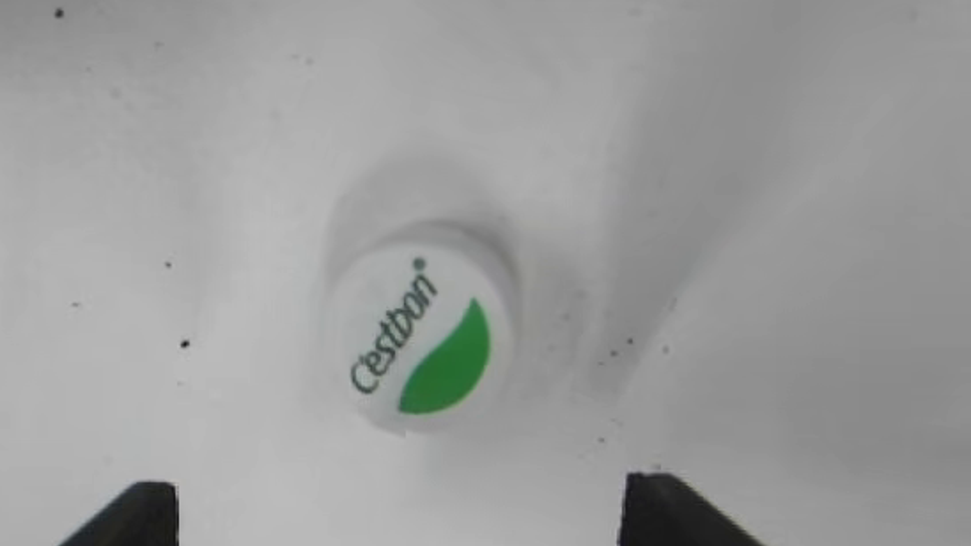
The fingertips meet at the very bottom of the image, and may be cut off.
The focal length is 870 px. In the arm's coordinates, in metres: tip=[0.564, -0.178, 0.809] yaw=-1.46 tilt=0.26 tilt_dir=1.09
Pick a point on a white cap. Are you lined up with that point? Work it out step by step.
White cap: pixel (422, 332)
Spot straight below the gripper: (434, 465)
Error right in the picture ≈ 0.000 m
Error up in the picture ≈ 0.026 m
Picture right, in the arm's axes = (cos(yaw), sin(yaw)) = (cos(-1.46), sin(-1.46)) = (0.111, -0.994)
Picture up, in the arm's axes = (-sin(yaw), cos(yaw)) = (0.994, 0.111)
Move = error right × picture right + error up × picture up = 0.000 × (0.111, -0.994) + 0.026 × (0.994, 0.111) = (0.026, 0.003) m
Target = tip + move = (0.564, -0.178) + (0.026, 0.003) = (0.590, -0.175) m
Distance to move = √(0.026² + 0.003²) = 0.026 m
Lined up (within 0.02 m)? 0.026 ≥ 0.02, so no
